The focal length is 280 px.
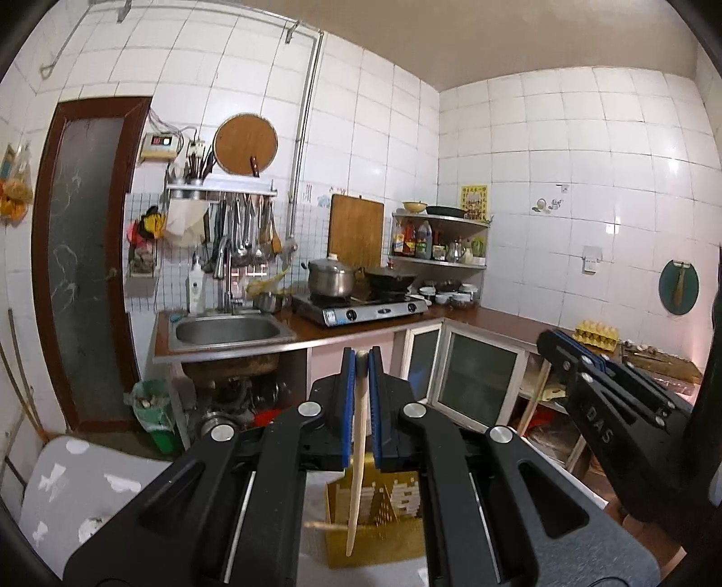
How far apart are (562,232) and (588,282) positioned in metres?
0.38

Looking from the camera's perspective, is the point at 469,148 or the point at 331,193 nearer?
the point at 331,193

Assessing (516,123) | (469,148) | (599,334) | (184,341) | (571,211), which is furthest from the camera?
(469,148)

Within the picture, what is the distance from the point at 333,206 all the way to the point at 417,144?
1004 millimetres

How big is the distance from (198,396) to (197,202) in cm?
105.0

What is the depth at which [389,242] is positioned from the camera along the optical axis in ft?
6.63

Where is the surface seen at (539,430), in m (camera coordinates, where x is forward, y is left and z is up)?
(1.240, -1.054, -0.848)

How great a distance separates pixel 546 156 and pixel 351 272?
1.60 m

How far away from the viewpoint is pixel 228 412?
3.771 feet

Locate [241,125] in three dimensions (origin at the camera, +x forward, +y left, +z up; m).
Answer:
(1.211, 0.638, 0.867)

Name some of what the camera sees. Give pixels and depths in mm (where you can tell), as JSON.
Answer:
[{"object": "pale wooden chopstick", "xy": [357, 456]}, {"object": "grey patterned cloth", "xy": [81, 488]}, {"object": "sink", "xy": [226, 332], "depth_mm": 1056}, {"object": "yellow slotted utensil basket", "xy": [397, 497], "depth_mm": 293}, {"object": "pot", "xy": [332, 276], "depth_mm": 1317}, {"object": "brown door", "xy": [86, 253]}]

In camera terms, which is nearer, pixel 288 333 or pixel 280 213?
pixel 288 333

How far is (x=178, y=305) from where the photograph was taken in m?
1.21

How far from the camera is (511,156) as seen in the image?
1.70 metres

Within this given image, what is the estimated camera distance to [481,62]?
4.869 feet

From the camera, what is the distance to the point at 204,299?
1279 millimetres

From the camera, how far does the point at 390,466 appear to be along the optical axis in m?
0.06

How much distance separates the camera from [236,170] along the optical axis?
1260 millimetres
